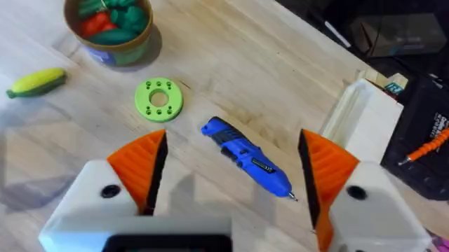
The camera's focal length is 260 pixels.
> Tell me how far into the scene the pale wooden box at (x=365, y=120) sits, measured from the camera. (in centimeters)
53.1 centimeters
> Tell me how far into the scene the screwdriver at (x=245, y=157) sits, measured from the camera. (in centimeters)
47.3 centimeters
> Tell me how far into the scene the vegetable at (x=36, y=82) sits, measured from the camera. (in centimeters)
44.3 centimeters
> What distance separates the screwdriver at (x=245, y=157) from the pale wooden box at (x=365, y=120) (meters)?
0.268 meters
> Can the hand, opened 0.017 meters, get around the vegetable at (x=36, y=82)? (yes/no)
no
